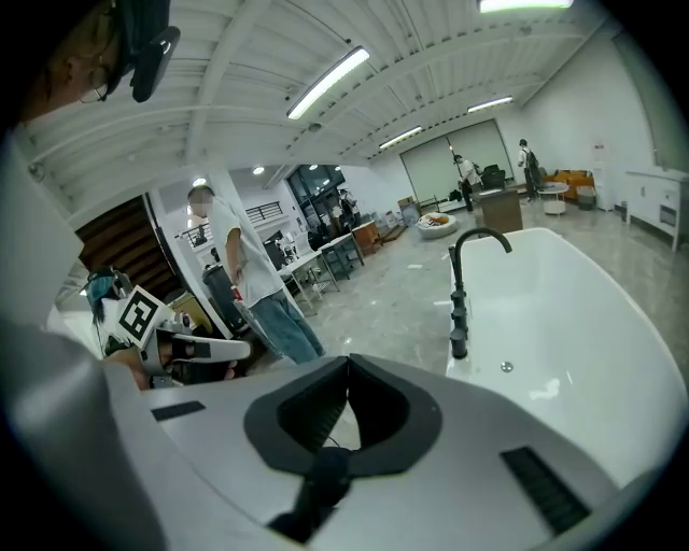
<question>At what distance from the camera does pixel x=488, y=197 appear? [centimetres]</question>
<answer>138 centimeters.</answer>
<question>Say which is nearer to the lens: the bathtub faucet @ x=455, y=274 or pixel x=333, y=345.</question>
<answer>The bathtub faucet @ x=455, y=274.</answer>
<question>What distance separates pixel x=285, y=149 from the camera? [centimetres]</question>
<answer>257 centimeters.</answer>
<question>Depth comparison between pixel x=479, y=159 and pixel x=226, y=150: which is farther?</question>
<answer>Pixel x=479, y=159.</answer>
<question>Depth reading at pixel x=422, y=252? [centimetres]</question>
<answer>272 centimeters.</answer>
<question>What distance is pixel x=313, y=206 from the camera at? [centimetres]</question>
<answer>566 centimeters.</answer>
